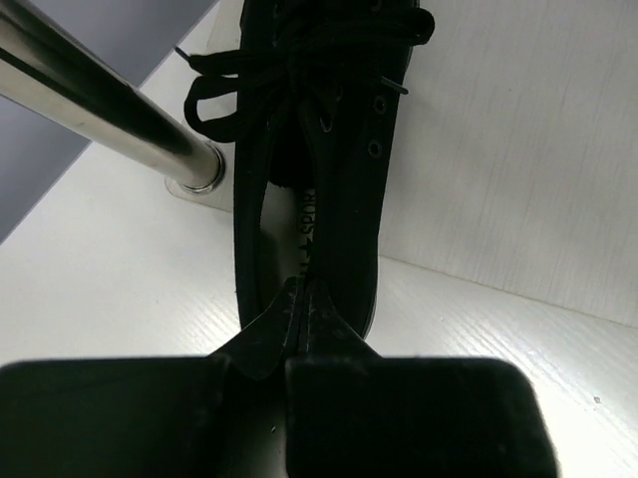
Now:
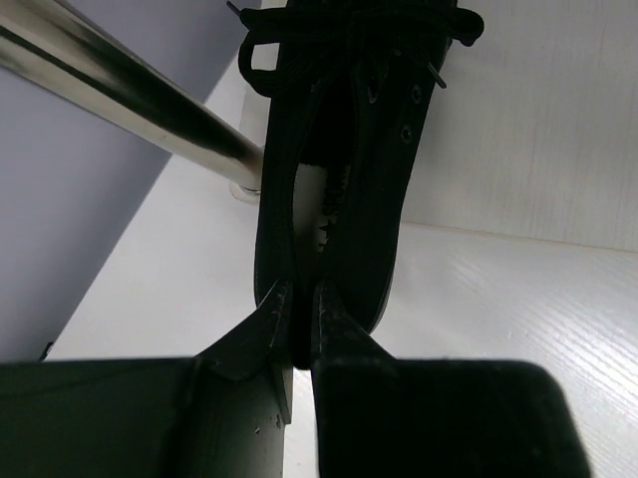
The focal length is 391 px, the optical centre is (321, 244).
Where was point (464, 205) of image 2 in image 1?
[412, 238]
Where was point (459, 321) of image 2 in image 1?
[390, 348]
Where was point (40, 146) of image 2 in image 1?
out of view
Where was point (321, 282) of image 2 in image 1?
on the gripper
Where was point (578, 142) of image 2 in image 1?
[529, 192]
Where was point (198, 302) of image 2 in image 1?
[116, 296]
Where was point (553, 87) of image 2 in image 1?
[514, 132]
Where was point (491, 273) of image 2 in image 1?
[428, 304]
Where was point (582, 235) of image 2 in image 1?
[521, 284]
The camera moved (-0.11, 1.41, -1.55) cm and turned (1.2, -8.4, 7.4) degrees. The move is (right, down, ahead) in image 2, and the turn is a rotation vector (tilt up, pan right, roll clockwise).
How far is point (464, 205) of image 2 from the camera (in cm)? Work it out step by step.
Match in image 1: (412, 238)
Lens distortion: small
With the camera's turn undone = (412, 238) rotated by (-1.2, 8.4, -7.4) degrees = (474, 230)
Shift in y = 230 - 205 = 25 px
Pixels from centre = 230 - 244 = -14 px
Depth = (focal length * move down - pixels from centre * move ahead) / shift = (391 * 1.41 - (-14) * (-1.55)) / 25 = (551.31 - 21.7) / 25 = 529.61 / 25 = 21.2 cm
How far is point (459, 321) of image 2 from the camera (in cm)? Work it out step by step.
Match in image 1: (390, 348)
Lens distortion: small
With the camera's turn undone = (390, 348) rotated by (-1.2, 8.4, -7.4) degrees = (466, 347)
Shift in y = 347 - 321 = 26 px
Pixels from centre = 347 - 244 = 103 px
Depth = (focal length * move down - pixels from centre * move ahead) / shift = (391 * 1.41 - 103 * (-1.55)) / 26 = (551.31 - (-159.65)) / 26 = 710.96 / 26 = 27.3 cm
